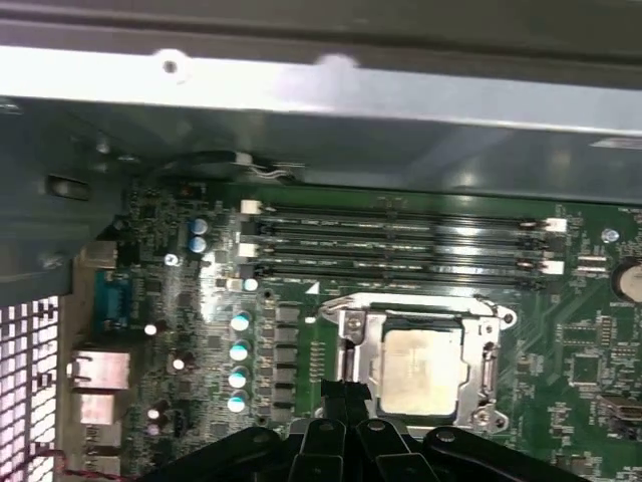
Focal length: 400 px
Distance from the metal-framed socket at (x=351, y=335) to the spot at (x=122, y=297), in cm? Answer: 11.9
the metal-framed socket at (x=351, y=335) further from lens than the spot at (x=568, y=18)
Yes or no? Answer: yes
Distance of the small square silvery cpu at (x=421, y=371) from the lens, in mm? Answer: 203
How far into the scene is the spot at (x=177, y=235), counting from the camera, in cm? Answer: 20.6
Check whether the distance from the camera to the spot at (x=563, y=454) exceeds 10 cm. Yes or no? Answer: yes
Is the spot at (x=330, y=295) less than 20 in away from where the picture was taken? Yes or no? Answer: yes
